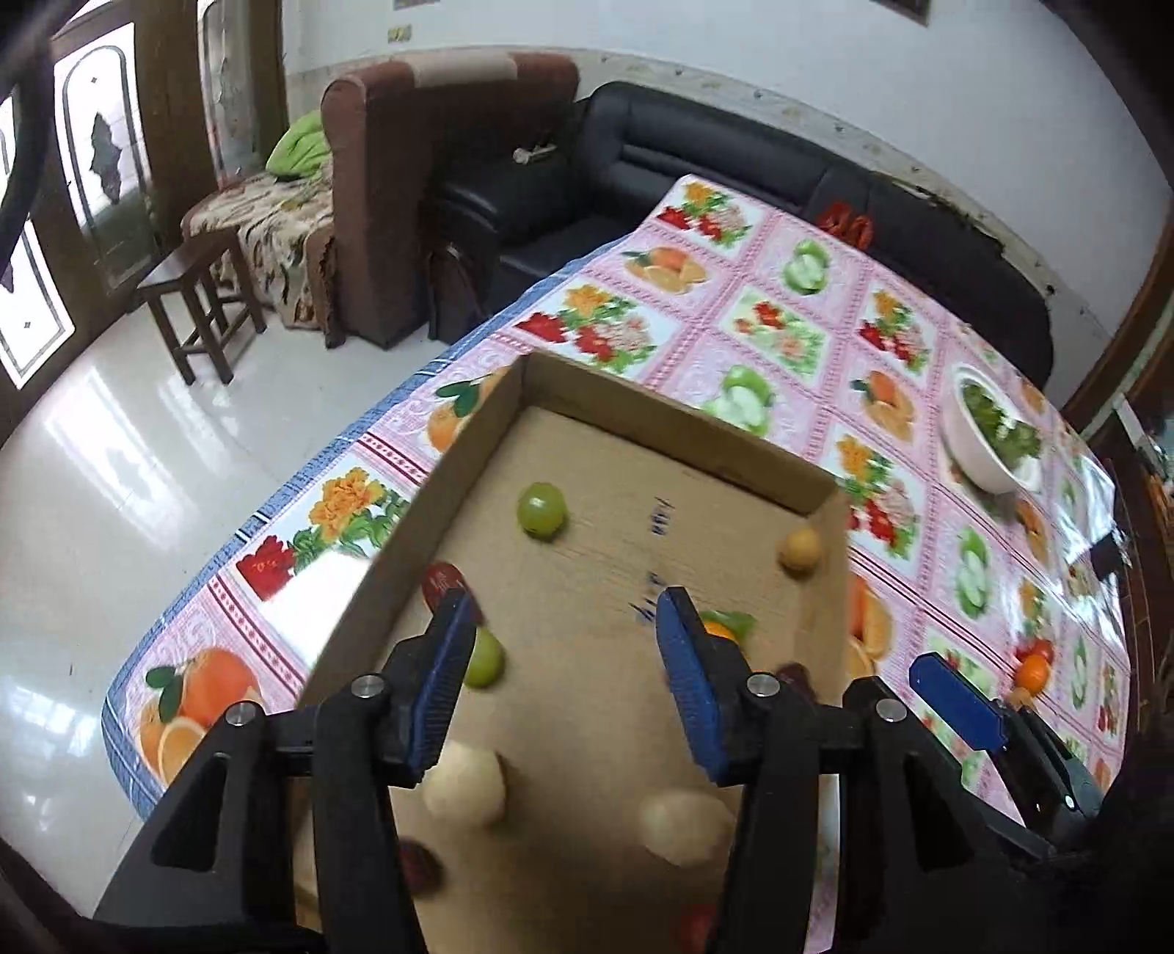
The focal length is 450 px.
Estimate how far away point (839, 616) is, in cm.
18.8
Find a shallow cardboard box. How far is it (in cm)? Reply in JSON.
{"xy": [674, 498], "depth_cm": 24.7}
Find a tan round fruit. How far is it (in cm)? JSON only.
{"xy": [800, 548], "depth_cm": 22.1}
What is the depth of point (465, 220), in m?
1.064
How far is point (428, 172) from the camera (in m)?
1.025
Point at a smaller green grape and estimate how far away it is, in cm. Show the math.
Position in the image: (540, 505)
Edge pixels: (523, 491), (560, 529)
Size in pixels = √((560 − 523)² + (529 − 491)²) = 53 px
Real size ≈ 2.5 cm
Distance = focal length × real size / size in pixels = 450 × 2.5 / 53 = 21.2 cm
